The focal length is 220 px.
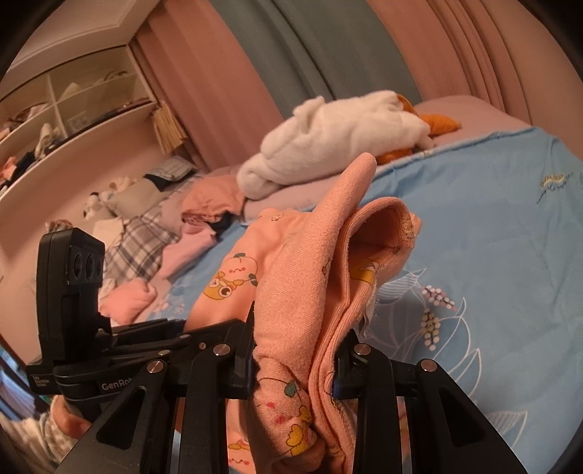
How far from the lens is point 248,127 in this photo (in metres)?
1.34

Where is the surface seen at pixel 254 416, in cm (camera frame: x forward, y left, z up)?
(6.6, 1.4, -6.2)

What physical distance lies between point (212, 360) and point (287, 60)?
58.07 inches

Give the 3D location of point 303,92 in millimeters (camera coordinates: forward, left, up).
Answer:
(1098, -70, 935)

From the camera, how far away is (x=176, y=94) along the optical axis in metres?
1.28

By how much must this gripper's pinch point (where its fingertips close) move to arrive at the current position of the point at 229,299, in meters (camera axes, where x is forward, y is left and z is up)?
(0.037, 0.049, -0.001)

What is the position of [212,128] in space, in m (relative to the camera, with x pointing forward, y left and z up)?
(1.422, 0.591, 0.905)

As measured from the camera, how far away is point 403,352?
0.22 metres

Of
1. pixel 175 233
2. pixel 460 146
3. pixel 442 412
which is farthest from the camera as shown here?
pixel 175 233

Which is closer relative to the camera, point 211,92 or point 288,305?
point 288,305

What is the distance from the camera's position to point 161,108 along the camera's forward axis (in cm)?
128.3

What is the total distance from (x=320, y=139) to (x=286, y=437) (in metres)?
0.56

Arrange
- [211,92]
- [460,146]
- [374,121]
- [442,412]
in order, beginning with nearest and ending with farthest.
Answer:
[442,412], [460,146], [374,121], [211,92]

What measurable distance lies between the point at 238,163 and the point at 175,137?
1.886 feet

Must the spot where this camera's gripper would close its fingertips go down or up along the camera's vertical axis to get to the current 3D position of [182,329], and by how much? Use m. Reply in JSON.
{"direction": "down", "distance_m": 0.029}

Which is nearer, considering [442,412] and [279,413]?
[442,412]

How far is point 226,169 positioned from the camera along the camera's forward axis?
4.808 ft

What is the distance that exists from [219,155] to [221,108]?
0.39 m

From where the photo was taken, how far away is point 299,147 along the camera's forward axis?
1.755 ft

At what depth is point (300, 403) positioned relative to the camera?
2.74 inches

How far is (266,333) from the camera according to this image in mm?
78

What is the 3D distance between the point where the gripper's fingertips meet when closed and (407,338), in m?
0.19

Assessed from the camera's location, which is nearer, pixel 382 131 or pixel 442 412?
pixel 442 412

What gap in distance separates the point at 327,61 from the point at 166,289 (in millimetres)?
1333

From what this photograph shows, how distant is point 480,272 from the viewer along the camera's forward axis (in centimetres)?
23.0

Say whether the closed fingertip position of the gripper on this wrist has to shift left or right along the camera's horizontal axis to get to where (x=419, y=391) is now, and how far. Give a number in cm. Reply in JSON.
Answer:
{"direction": "right", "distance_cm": 4.2}

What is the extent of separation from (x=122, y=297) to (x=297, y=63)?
1.44 m
